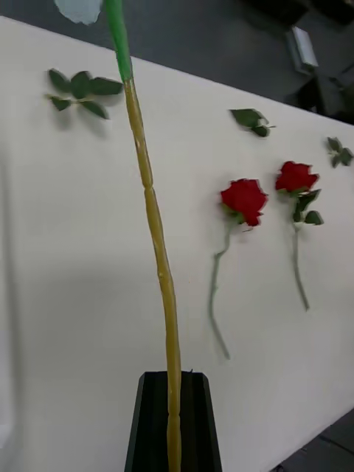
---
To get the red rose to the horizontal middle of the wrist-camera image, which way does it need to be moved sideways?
Left.
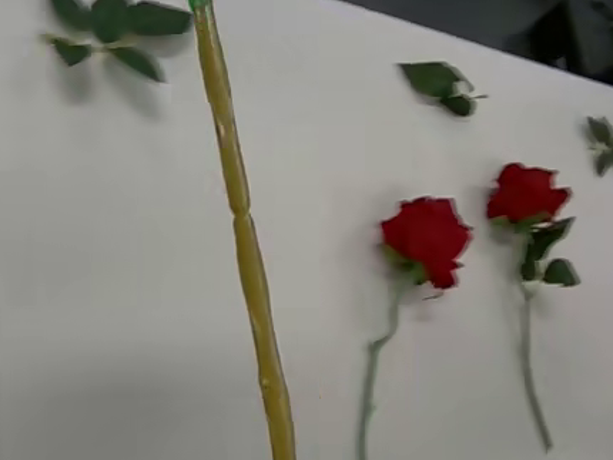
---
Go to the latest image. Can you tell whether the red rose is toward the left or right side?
Right.
